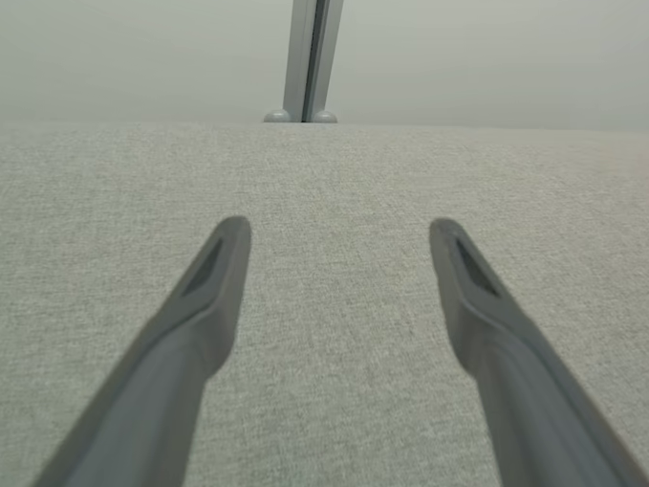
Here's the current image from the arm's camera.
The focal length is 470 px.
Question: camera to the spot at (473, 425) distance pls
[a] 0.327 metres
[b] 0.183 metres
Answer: [b] 0.183 metres

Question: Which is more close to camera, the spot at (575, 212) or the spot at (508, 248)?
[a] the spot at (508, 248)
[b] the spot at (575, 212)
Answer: [a] the spot at (508, 248)

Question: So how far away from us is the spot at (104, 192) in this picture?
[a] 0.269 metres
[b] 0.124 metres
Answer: [a] 0.269 metres

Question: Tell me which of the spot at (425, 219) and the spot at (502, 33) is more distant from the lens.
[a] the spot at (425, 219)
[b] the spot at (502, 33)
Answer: [b] the spot at (502, 33)

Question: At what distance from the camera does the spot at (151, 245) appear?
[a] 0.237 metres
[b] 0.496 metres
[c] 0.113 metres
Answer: [a] 0.237 metres

